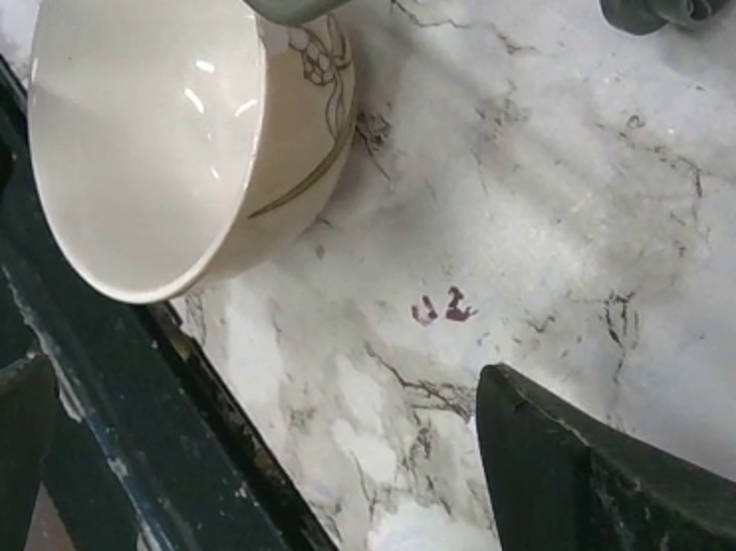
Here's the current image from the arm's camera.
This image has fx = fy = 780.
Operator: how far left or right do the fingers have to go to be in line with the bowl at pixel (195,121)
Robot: 2.9 cm left.
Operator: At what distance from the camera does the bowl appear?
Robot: 28.4 cm.
